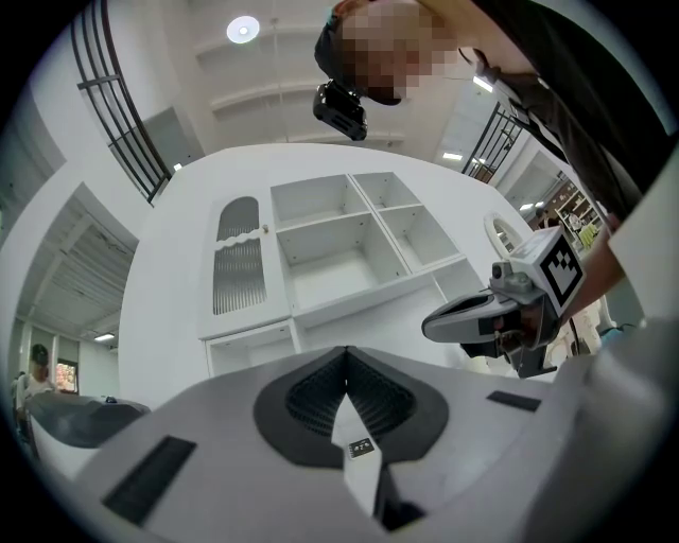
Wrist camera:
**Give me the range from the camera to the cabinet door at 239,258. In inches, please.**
19.3 inches

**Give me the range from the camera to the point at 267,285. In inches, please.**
17.7 inches

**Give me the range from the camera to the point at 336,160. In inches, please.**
50.6 inches

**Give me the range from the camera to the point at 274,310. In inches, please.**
16.5 inches

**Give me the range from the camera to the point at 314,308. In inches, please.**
17.5 inches

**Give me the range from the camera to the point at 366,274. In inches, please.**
30.6 inches

